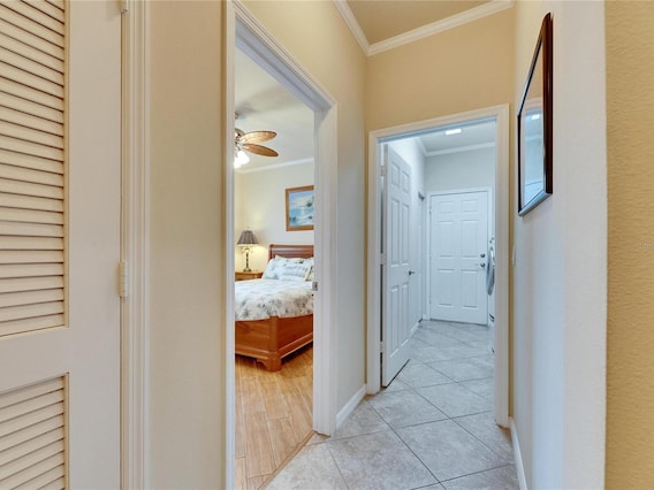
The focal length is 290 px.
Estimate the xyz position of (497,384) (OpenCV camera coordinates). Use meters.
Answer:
(1.15, 0.95, 2.01)

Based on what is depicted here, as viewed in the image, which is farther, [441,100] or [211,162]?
[441,100]

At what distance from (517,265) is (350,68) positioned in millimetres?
1741

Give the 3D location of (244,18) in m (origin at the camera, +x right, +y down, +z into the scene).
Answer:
(-0.33, -0.89, 1.11)

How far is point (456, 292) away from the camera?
15.2 feet

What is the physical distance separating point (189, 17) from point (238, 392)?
2449mm

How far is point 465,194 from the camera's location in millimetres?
4594

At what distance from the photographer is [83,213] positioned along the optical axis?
2.21ft

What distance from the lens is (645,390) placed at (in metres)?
0.52

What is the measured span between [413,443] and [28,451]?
182 cm

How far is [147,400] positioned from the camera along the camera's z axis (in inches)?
31.5

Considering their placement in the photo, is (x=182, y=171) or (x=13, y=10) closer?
(x=13, y=10)

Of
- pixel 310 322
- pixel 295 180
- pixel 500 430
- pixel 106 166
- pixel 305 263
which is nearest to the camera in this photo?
pixel 106 166

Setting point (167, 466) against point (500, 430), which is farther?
point (500, 430)

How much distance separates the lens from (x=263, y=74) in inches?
98.7

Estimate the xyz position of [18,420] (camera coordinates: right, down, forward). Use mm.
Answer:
(-672, 382, 586)

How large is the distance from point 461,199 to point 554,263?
423cm

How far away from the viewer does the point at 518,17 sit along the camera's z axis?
5.75ft

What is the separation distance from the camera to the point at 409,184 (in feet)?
10.5

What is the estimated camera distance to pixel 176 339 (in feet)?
2.91

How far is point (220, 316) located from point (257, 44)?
116 cm

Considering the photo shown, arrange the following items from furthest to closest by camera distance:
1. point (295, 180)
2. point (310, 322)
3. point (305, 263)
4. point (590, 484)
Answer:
point (295, 180) → point (305, 263) → point (310, 322) → point (590, 484)

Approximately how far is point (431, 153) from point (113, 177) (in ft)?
15.8
